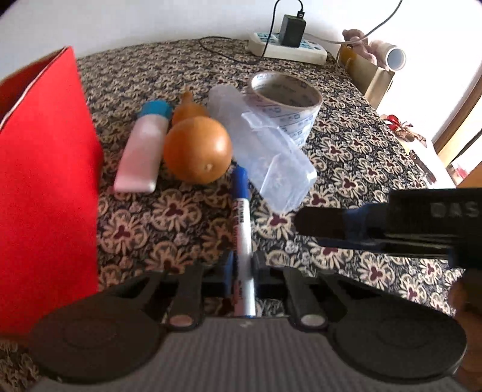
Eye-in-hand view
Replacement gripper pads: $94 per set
What's the 3D distance the patterned cloth at x=346, y=157 to the orange gourd at x=197, y=149 (millimeters)? Leave out the unit.
185
Not the pixel distance, the real one: how far is the black charger at x=289, y=42 from the object at x=370, y=75 (millimeters)? Leave out the unit.
186
how wide the orange gourd at x=197, y=149 is (millimeters)? Leave out the unit.
56
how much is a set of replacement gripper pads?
$94 per set
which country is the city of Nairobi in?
Nairobi is in Kenya.
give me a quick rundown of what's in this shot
A dark gripper reaches over a floral-patterned cloth holding a slim white-and-blue stick, an orange gourd-like object, a translucent bottle-like item and a few other things, with a big red object on the left.
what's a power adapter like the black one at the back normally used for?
It plugs into an outlet to power or charge a device.
